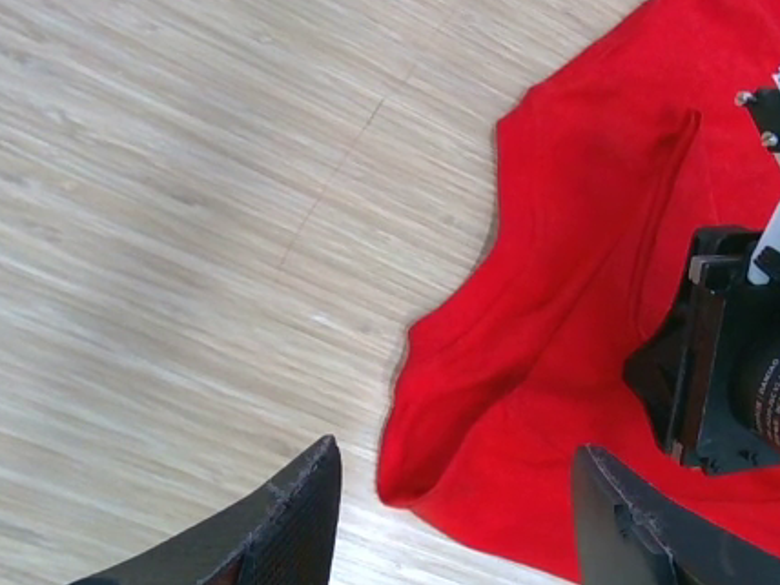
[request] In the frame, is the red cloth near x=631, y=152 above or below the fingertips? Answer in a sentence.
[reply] The red cloth near x=631, y=152 appears above the fingertips in the frame.
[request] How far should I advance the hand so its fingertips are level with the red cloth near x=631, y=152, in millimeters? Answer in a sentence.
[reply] The gripper's remaining advance to be level with the red cloth near x=631, y=152 is 258 mm.
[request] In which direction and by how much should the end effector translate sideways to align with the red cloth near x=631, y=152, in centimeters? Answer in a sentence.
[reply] The horizontal offset in the image from the tool tip to the red cloth near x=631, y=152 is 9.0 cm to the right.
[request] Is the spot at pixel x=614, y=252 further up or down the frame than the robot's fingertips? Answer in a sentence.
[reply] In the frame, the spot at pixel x=614, y=252 appears further up.
